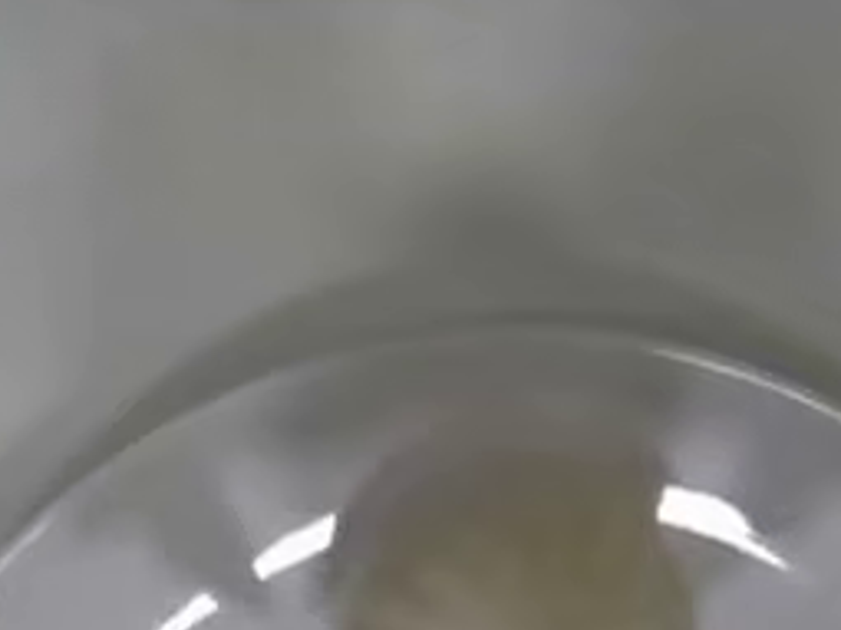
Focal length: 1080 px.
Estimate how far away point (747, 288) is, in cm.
26.2
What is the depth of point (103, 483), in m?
0.23
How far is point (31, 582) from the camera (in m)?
0.22
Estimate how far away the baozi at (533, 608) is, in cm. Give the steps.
Real size ≈ 8.4 cm
Endpoints: (328, 608), (694, 608)
Apparent size = 694 - 328 = 366 px
Depth = focal length · real size / apparent size = 1080 · 8.4 / 366 = 24.8 cm
